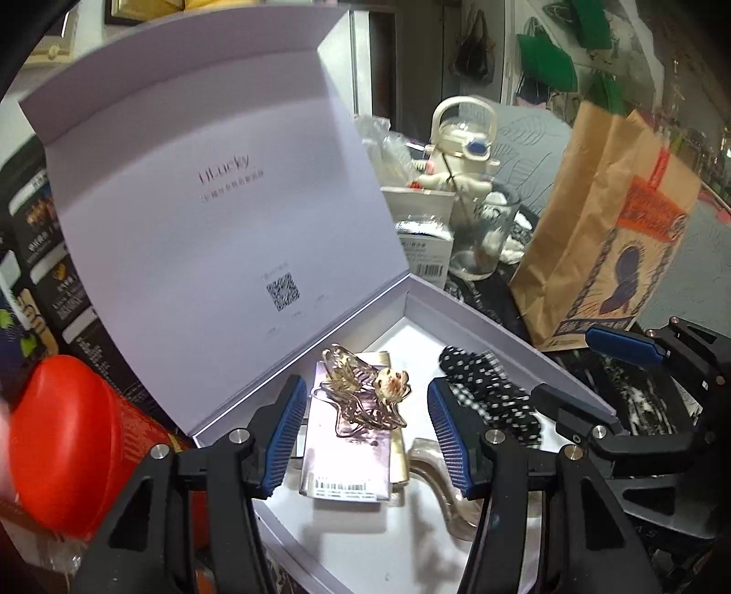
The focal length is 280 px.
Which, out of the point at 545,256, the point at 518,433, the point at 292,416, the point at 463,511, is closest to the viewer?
the point at 292,416

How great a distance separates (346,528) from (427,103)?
133.93 inches

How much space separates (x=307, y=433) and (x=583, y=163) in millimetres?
281

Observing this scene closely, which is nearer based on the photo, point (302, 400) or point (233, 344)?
point (302, 400)

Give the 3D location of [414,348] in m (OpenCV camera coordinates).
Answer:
(0.047, 0.036, 0.258)

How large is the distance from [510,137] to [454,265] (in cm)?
49.3

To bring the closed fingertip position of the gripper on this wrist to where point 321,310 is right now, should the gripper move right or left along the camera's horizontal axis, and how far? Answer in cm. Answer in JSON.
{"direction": "left", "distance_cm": 3.0}

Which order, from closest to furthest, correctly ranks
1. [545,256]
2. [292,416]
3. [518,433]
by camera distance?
[292,416] < [518,433] < [545,256]

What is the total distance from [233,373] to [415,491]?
0.503 ft

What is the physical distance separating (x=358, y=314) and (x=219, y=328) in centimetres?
10.7

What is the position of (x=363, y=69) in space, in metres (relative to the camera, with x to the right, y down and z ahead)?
(-0.002, -0.701, 0.596)

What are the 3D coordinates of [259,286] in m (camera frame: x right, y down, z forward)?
(-0.066, -0.015, 0.168)

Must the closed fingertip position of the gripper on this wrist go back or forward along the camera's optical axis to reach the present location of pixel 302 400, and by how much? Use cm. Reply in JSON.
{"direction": "back", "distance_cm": 2.3}

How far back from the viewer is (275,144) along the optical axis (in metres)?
0.157

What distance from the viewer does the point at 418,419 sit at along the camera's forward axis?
0.212m

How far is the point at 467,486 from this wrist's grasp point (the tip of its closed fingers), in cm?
7.6

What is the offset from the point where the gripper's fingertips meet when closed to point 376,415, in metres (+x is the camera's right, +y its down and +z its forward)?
(0.007, 0.026, 0.023)

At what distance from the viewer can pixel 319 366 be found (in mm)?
184

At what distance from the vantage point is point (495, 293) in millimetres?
311

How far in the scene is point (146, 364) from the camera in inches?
5.01

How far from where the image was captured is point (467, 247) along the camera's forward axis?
0.295 metres

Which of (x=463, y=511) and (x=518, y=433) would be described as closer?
(x=463, y=511)

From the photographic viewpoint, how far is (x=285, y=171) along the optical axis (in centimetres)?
16.5

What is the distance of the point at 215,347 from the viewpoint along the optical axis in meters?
0.155

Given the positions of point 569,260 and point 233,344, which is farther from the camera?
point 569,260

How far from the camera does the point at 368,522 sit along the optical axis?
0.158 m

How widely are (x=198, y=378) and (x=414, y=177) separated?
1.036 ft
